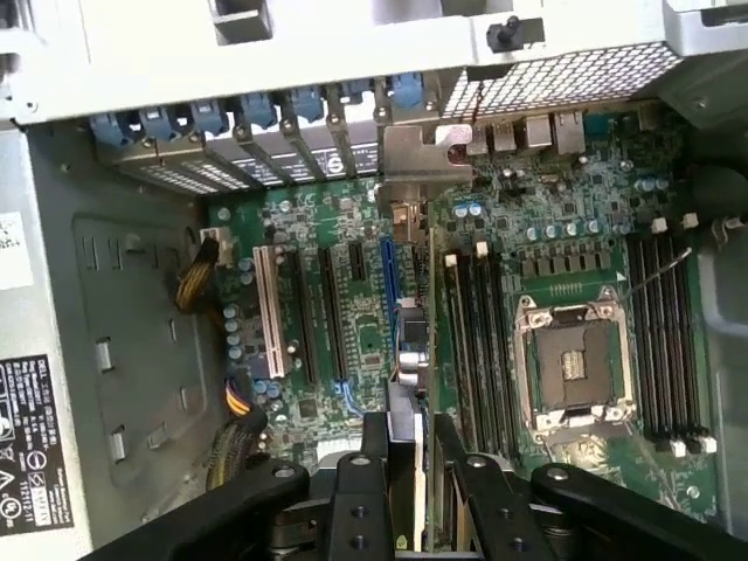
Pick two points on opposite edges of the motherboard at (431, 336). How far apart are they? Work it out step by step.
Real span: about 31.8 cm
Opposite edges: (226, 356), (700, 312)
Apparent span = sqrt((700 - 226)^2 + (356 - 312)^2) = 476 px
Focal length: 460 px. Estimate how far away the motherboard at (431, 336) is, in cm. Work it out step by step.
Distance from the camera = focal length * real span / apparent span = 460 * 31.8 / 476 = 30.7 cm
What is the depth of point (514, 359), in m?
0.308
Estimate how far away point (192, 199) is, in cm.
29.7
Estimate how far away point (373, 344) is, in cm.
30.9
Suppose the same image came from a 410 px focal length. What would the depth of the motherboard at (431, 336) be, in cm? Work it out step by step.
Distance from the camera = focal length * real span / apparent span = 410 * 31.8 / 476 = 27.4 cm
